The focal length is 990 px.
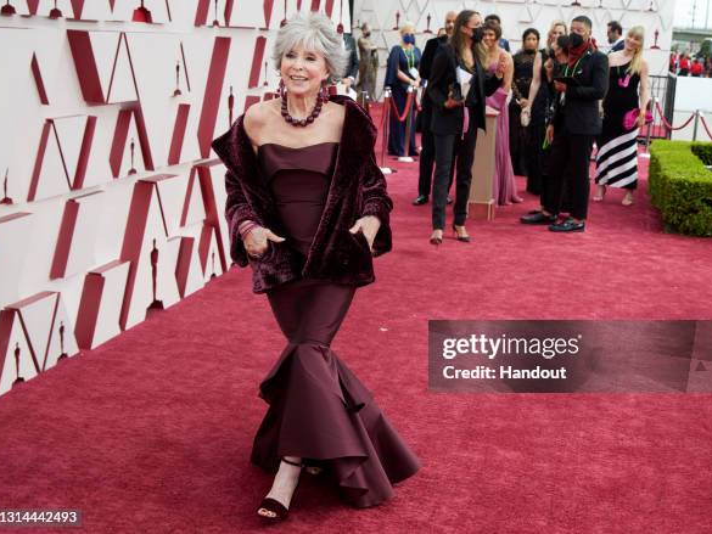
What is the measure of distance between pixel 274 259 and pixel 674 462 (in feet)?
5.93

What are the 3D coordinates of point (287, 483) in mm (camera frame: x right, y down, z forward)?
(-234, 745, 3423)

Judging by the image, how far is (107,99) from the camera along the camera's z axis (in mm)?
5132

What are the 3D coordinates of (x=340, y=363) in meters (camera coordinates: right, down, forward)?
(-0.06, 0.34, 3.55)

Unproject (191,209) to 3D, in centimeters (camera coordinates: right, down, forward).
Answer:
(-108, -37, 652)

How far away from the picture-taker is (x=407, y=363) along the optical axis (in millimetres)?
5120

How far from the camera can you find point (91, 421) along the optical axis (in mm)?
4241

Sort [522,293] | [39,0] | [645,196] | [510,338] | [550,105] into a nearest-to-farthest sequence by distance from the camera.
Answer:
[39,0] → [510,338] → [522,293] → [550,105] → [645,196]

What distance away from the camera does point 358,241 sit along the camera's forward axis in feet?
11.4

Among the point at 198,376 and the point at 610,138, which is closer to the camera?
the point at 198,376

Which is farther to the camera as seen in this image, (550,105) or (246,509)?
(550,105)

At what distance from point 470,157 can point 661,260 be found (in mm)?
1674

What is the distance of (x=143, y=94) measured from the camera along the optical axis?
5608mm

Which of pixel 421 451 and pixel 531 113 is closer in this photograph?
pixel 421 451

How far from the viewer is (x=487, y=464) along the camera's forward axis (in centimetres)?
389

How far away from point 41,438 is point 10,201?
1.13m

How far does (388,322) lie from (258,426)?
1722 mm

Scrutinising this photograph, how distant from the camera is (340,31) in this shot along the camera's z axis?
935 centimetres

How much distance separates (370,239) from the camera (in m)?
3.50

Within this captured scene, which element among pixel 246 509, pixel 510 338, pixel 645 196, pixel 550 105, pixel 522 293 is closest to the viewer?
pixel 246 509

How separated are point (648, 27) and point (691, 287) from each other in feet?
54.2

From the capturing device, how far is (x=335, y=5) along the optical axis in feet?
30.6

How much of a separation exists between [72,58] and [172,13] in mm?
1195
